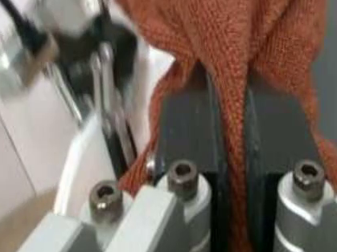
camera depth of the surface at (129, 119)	38 centimeters
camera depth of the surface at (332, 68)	19 centimeters
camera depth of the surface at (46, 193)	118 centimeters
